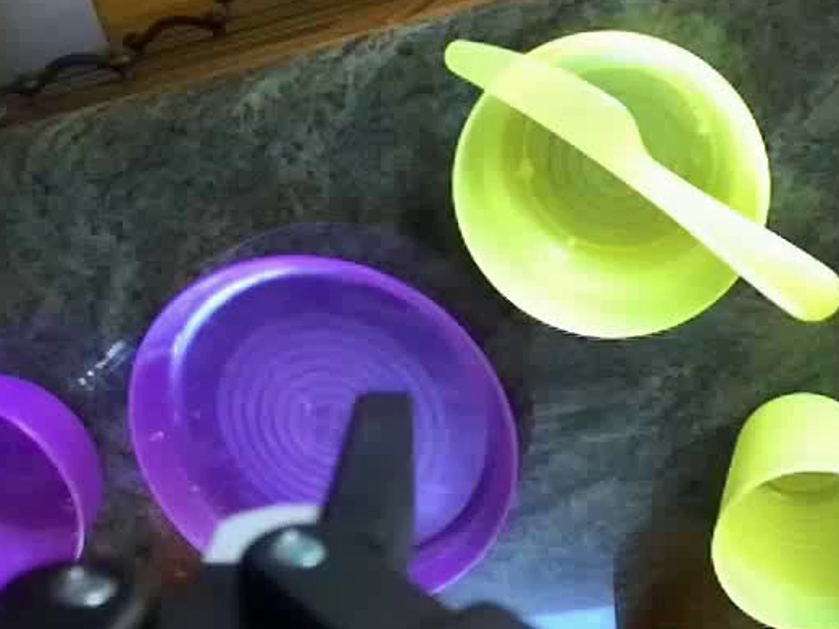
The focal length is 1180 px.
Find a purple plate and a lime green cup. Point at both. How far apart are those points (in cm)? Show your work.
Purple plate: at (292, 334), depth ≈ 54.4 cm
Lime green cup: at (815, 541), depth ≈ 50.7 cm
Difference across the image ≈ 24.7 cm
Depth difference = 54.4 - 50.7 = 3.7 cm
Straight-line distance = √(difference across the image² + depth difference²) = √(24.7² + 3.7²) = 25.0 cm
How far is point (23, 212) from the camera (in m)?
0.548
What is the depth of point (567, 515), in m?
0.562
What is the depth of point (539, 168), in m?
0.493
